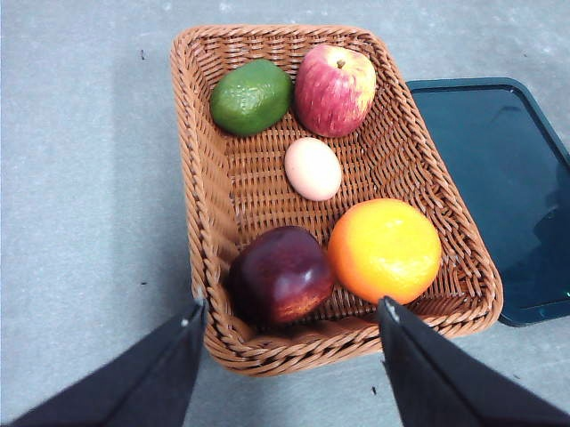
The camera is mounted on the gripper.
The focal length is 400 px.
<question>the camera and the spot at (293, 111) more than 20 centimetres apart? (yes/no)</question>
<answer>yes</answer>
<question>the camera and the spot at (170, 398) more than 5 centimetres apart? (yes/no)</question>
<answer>yes</answer>
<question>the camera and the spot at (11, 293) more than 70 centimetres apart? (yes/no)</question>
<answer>no</answer>
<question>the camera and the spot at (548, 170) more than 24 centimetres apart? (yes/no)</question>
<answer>yes</answer>
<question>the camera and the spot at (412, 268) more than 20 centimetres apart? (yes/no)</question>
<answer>yes</answer>
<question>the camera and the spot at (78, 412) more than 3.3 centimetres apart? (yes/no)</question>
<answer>yes</answer>
